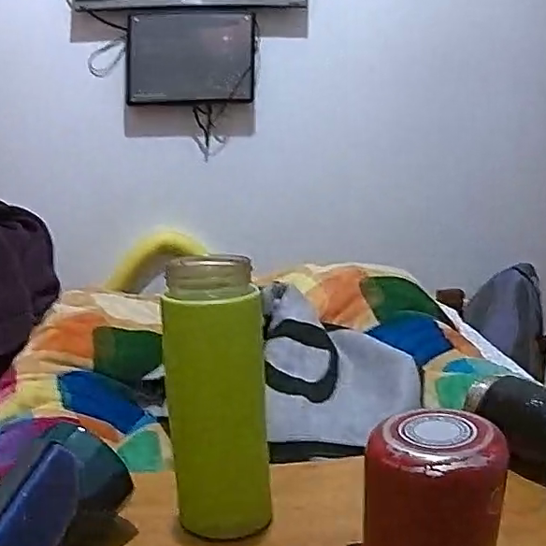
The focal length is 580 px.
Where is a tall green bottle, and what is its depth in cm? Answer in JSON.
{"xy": [209, 306], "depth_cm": 32.2}
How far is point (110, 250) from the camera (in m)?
1.82
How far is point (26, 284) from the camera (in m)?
0.99
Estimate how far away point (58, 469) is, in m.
0.10
